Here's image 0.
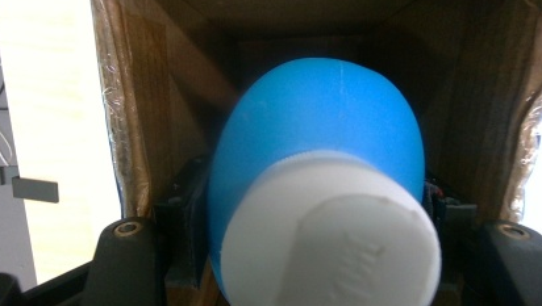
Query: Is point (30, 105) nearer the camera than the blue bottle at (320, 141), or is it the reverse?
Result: Closer: the blue bottle at (320, 141)
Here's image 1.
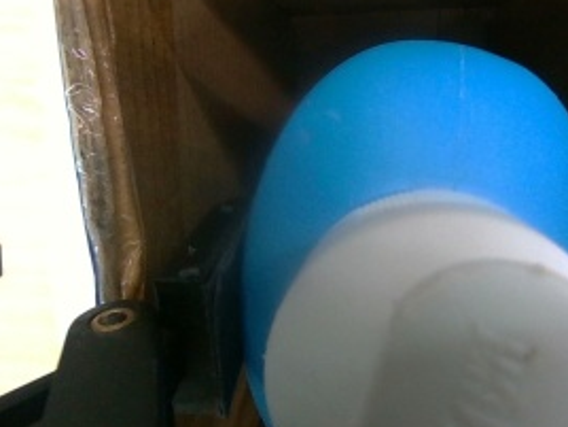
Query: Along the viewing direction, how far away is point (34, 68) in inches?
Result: About 10.5 inches.
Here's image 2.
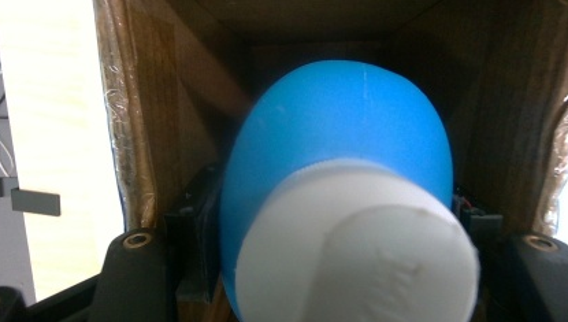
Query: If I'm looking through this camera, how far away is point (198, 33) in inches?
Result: It's 3.6 inches away.
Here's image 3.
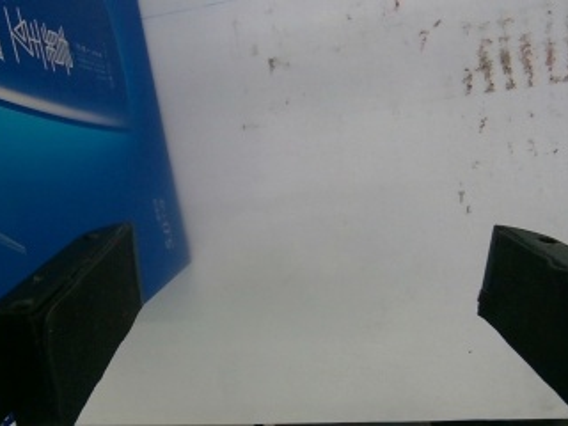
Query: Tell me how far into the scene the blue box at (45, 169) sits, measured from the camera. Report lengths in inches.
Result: Its depth is about 5.5 inches.
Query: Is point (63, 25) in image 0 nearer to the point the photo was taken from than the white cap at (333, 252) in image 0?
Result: No
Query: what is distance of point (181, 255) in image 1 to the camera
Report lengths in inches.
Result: The camera is 3.1 inches from point (181, 255) in image 1.
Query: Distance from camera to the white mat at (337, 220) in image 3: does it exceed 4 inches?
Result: Yes
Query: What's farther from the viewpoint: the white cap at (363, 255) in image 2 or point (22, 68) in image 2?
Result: The farther one is point (22, 68) in image 2.
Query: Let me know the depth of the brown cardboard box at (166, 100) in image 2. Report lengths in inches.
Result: Estimated at 2.8 inches.
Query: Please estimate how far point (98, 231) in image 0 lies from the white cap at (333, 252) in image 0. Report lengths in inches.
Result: It's about 11.7 inches.
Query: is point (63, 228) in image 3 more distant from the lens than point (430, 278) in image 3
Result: No
